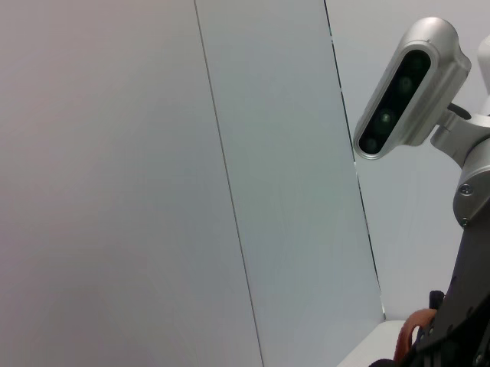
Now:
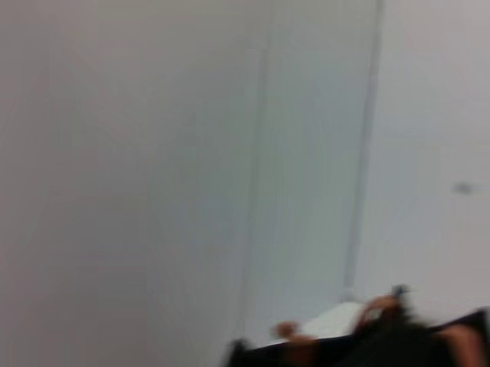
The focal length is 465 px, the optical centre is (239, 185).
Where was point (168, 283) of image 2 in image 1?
out of view
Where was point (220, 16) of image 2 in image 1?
[115, 56]
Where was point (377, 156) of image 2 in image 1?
[331, 174]
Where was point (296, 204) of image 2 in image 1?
[252, 245]
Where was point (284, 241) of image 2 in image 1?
[247, 290]
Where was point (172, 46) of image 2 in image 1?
[60, 98]
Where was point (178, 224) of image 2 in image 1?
[109, 302]
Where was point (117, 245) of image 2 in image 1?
[30, 348]
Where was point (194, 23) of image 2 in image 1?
[84, 68]
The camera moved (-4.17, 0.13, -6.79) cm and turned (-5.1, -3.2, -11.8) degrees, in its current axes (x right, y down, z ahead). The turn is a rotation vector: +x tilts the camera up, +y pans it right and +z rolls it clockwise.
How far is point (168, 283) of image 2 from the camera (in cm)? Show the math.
Match in image 1: out of view, so can't triangulate
Depth: about 50.1 cm
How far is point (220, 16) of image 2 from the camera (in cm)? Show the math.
Match in image 1: (115, 56)
Lens distortion: small
With the camera's turn undone = (115, 56) rotated by (5.1, 3.2, 11.8) degrees = (173, -8)
Shift in x = 173 - 220 = -47 px
Pixels from centre = 173 - 239 = -66 px
Depth = (focal length * move right - pixels from centre * move ahead) / shift = (465 * (-4.17) - (-66) * (-6.79)) / (-47) = (-1939.05 - 448.14) / (-47) = -2387.19 / (-47) = 50.8 cm
